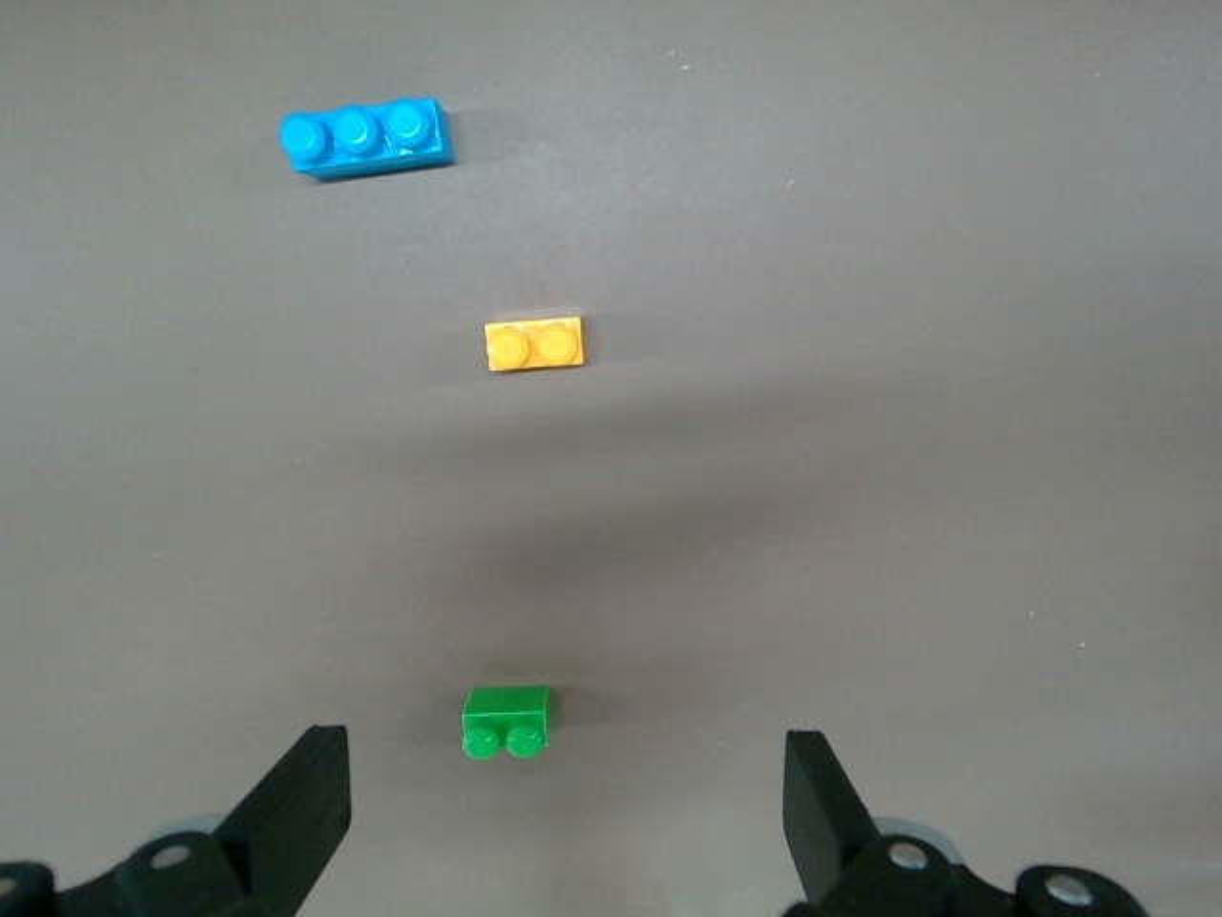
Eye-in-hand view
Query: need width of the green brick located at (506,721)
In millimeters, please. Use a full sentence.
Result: The span of the green brick located at (506,721) from edge to edge is 64 millimetres.
